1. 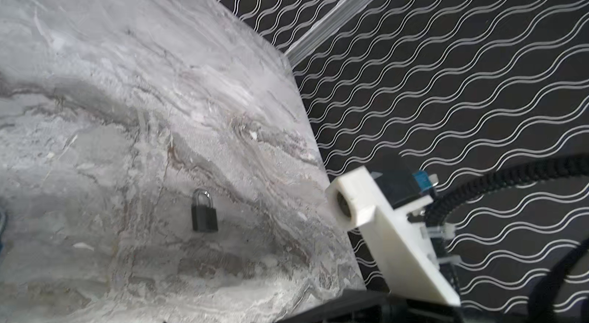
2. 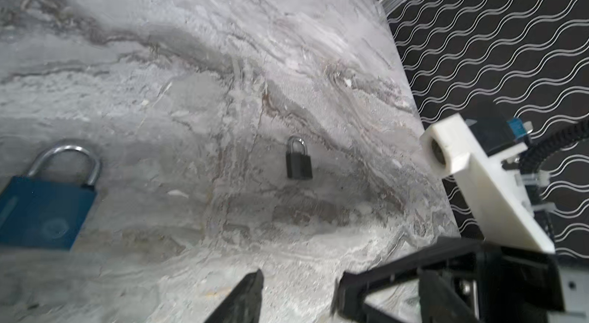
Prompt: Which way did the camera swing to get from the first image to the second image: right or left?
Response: left

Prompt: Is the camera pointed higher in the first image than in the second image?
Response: yes

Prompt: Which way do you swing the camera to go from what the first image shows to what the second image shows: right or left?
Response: left

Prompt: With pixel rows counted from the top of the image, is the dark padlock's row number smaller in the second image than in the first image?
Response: yes

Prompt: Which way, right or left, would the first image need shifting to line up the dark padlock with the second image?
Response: right

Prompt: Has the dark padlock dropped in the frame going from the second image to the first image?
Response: yes

